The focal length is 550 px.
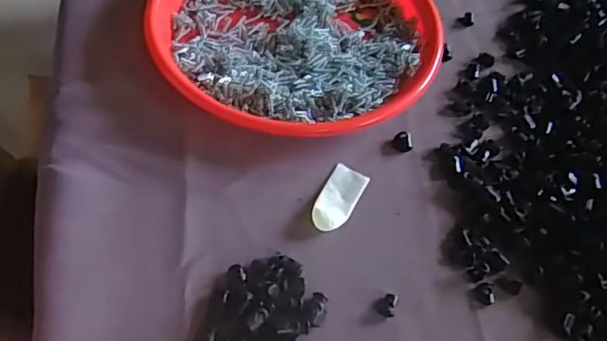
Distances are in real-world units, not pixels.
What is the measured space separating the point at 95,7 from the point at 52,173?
0.18m

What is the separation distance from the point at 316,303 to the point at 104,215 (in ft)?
0.51

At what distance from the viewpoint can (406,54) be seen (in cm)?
44.5

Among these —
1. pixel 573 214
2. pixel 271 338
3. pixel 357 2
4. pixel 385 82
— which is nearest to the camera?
pixel 271 338

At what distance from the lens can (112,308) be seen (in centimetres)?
33.7

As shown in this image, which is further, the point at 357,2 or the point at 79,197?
the point at 357,2

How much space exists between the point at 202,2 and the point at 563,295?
1.204ft

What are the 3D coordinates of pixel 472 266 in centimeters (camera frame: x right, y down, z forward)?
(11.3, 6.4, 36.8)

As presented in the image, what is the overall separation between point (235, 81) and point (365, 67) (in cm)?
10.6

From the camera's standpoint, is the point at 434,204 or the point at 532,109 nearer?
the point at 434,204

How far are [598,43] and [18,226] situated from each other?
0.73 m

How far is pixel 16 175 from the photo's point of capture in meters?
0.74

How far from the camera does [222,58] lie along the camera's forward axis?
440mm

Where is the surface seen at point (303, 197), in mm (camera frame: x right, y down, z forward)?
(0, 19, 392)

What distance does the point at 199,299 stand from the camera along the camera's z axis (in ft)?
1.12

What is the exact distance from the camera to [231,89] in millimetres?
422

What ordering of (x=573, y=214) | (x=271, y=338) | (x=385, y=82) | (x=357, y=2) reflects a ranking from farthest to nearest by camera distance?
(x=357, y=2), (x=385, y=82), (x=573, y=214), (x=271, y=338)

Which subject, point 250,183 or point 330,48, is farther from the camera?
point 330,48

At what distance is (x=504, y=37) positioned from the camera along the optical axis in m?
0.49

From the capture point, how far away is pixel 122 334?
1.070 ft

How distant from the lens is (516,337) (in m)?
0.35

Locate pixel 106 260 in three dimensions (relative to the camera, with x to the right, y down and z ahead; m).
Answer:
(-0.128, 0.058, 0.357)

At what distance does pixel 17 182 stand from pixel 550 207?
2.196 ft
